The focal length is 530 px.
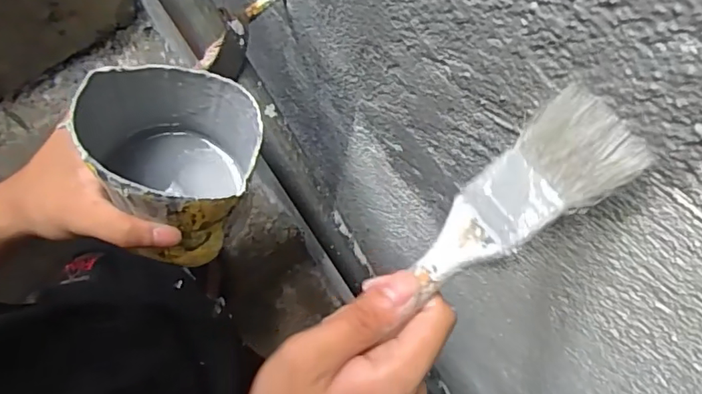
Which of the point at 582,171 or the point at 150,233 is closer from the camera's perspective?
the point at 582,171

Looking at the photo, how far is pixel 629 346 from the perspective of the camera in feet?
1.09

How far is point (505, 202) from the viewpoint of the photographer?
0.778 feet

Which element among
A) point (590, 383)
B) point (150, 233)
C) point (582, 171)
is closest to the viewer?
point (582, 171)

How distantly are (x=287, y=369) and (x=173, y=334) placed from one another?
34.6cm

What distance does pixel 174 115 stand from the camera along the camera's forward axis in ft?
1.12

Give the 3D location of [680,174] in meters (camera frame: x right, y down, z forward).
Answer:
(0.131, -0.009, 0.210)

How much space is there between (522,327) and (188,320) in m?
0.36

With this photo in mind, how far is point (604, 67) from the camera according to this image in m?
0.21

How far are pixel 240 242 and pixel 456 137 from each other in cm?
92.9

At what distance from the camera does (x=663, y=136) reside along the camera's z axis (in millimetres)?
205

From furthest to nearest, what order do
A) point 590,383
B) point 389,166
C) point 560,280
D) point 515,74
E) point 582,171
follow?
point 389,166 → point 590,383 → point 560,280 → point 515,74 → point 582,171

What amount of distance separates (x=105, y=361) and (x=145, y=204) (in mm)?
202

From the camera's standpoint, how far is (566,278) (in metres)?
0.34

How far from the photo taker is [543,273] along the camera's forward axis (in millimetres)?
367

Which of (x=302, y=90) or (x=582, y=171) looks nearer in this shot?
(x=582, y=171)

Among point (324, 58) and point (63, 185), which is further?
point (324, 58)

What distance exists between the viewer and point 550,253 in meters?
0.34

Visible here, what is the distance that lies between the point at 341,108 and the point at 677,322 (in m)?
0.32

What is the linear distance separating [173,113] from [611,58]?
25.2 centimetres

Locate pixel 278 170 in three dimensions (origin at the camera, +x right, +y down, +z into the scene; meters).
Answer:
(-0.059, -0.022, 0.432)

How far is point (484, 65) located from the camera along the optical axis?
269 mm

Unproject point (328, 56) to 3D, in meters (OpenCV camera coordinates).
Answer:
(-0.018, -0.115, 0.433)
